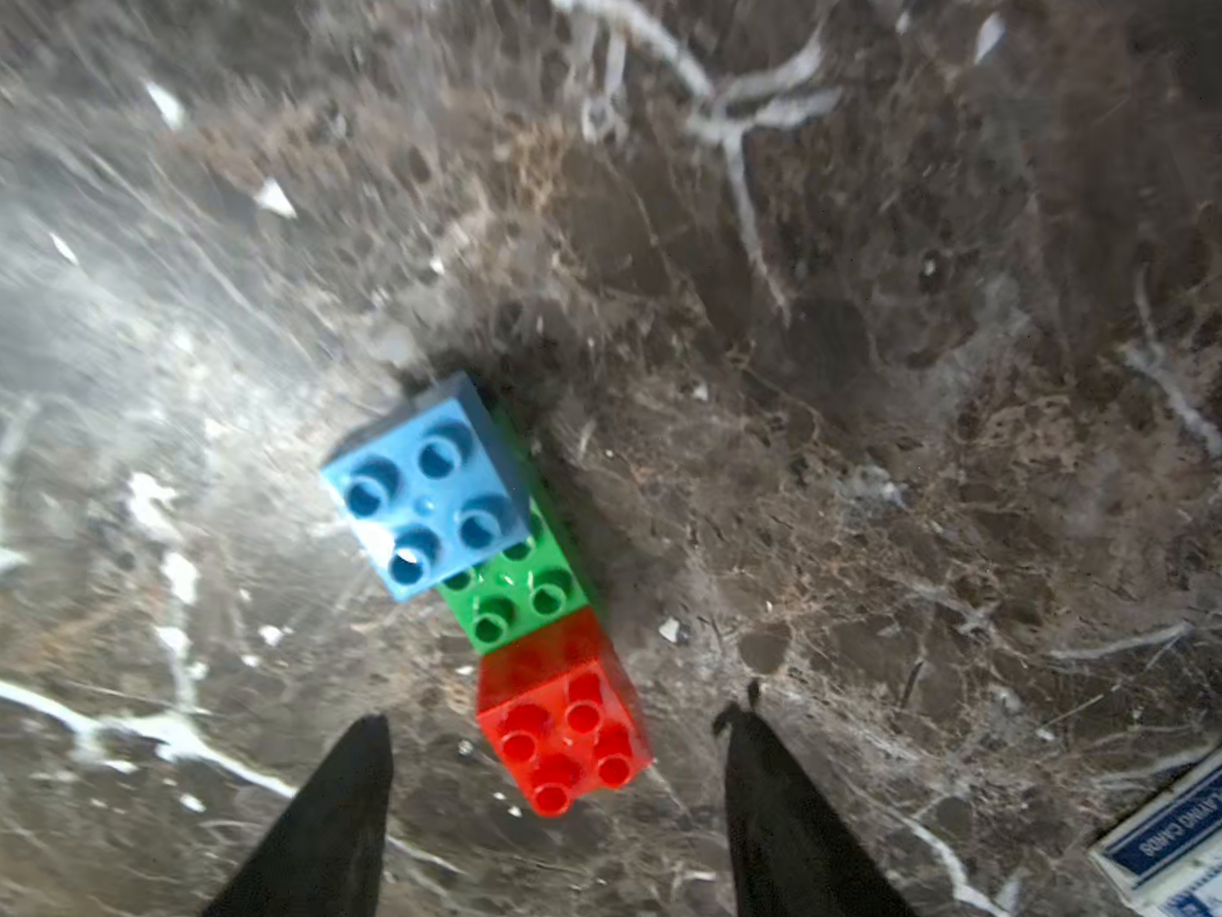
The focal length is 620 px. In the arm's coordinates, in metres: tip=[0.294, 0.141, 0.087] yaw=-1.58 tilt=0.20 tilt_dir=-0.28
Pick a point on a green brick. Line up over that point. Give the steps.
Green brick: pixel (527, 585)
Spot straight below the gripper: (537, 561)
Offset right in the picture: about -0.002 m
Offset up in the picture: about -0.006 m
Picture right, in the arm's axes = (cos(yaw), sin(yaw)) = (cos(-1.58), sin(-1.58)) = (-0.009, -1.000)
Picture up, in the arm's axes = (-sin(yaw), cos(yaw)) = (1.000, -0.009)
Move = offset right * picture right + offset up * picture up = -0.002 * (-0.009, -1.000) + (-0.006) * (1.000, -0.009) = (-0.006, 0.002) m
Goal = tip + move = (0.294, 0.141) + (-0.006, 0.002) = (0.288, 0.143) m
Length of the move = sqrt((-0.006)^2 + 0.002^2) = 0.006 m
Lined up already (within 0.02 m)? 0.006 < 0.02, so yes
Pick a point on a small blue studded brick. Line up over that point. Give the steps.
Small blue studded brick: pixel (429, 486)
Spot straight below the gripper: (537, 561)
Offset right in the picture: about -0.021 m
Offset up in the picture: about 0.026 m
Picture right, in the arm's axes = (cos(yaw), sin(yaw)) = (cos(-1.58), sin(-1.58)) = (-0.009, -1.000)
Picture up, in the arm's axes = (-sin(yaw), cos(yaw)) = (1.000, -0.009)
Move = offset right * picture right + offset up * picture up = -0.021 * (-0.009, -1.000) + 0.026 * (1.000, -0.009) = (0.026, 0.021) m
Goal = tip + move = (0.294, 0.141) + (0.026, 0.021) = (0.320, 0.162) m
Length of the move = sqrt(0.026^2 + 0.021^2) = 0.033 m
Lined up already (within 0.02 m)? 0.033 >= 0.02, so no
